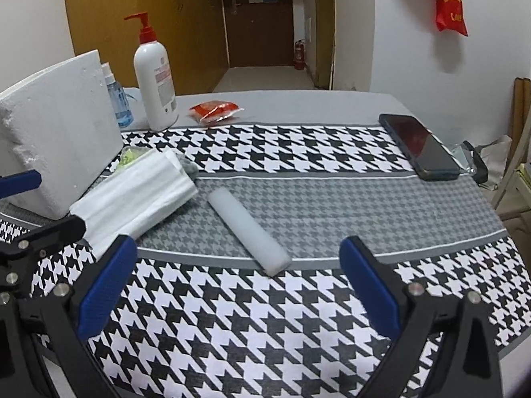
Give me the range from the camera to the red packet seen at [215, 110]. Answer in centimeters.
~37.7 centimeters
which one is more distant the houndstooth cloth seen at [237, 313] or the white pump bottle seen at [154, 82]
the white pump bottle
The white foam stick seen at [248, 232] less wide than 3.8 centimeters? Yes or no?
yes
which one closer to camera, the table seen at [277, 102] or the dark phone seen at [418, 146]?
the dark phone
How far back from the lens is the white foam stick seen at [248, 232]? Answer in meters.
~0.198 meters
